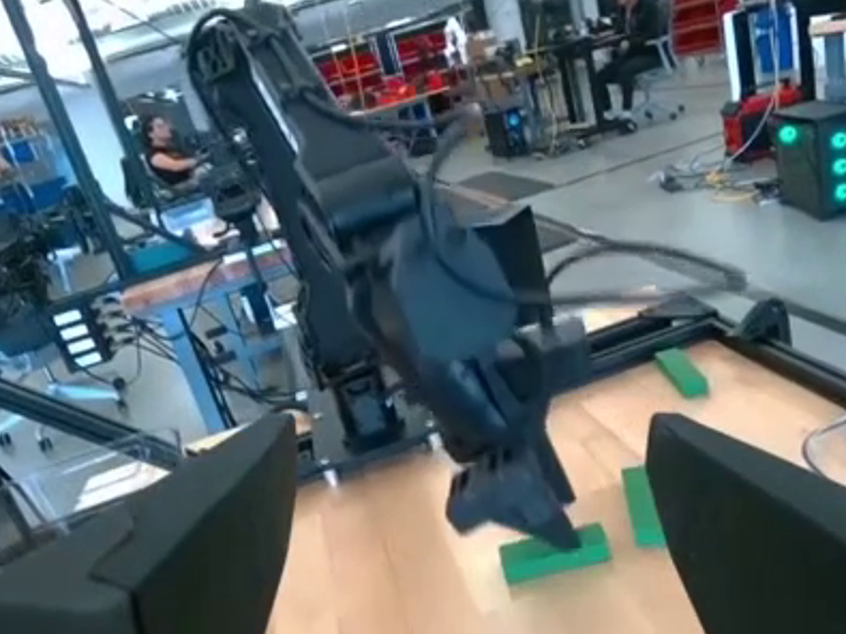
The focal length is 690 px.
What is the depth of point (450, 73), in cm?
534.3
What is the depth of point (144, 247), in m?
1.998
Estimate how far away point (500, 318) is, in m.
0.364
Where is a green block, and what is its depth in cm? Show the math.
Pixel: (532, 560)
Edge pixels: (501, 566), (607, 539)
Size in pixels = sqrt((607 - 501)**2 + (566 - 539)**2) = 109 px
True size ~ 7.5 cm
Depth = focal length * true size / size in pixels = 690 * 7.5 / 109 = 47.5 cm
